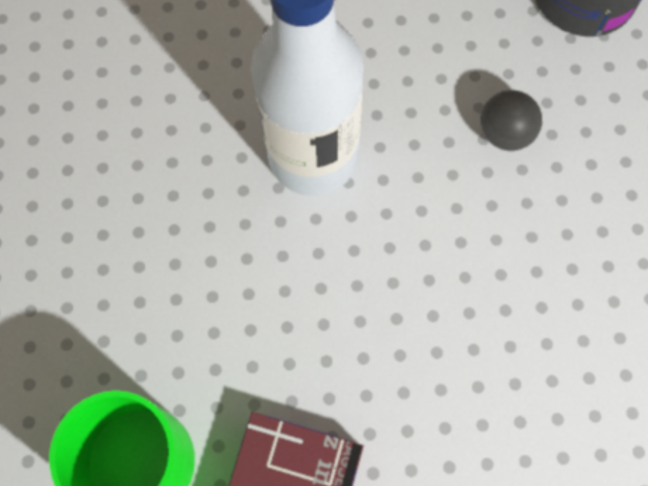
The mug located at column 127, row 465 is how far from the bottle located at column 307, row 79?
(A) 46 cm (B) 27 cm
B
Distance from the surface at column 354, row 361 to the surface at column 81, row 417?
(A) 32 cm (B) 17 cm
B
Tell me how far it is between the surface at column 251, row 152 and the surface at column 165, row 441.
(A) 19 cm (B) 12 cm
A
Between the bottle located at column 307, row 79 and the mug located at column 127, row 465, how much farther out is the latter?
(A) 19 cm (B) 11 cm
B
what's the real distance the surface at column 317, row 147 to the surface at column 278, row 161
(A) 3 cm (B) 11 cm (C) 5 cm (D) 23 cm
C
depth of the surface at column 321, row 162
(A) 61 cm (B) 32 cm (C) 116 cm
A
Checking: how far is the surface at column 354, row 361 from my camera right now?
(A) 44 cm (B) 95 cm (C) 64 cm
C
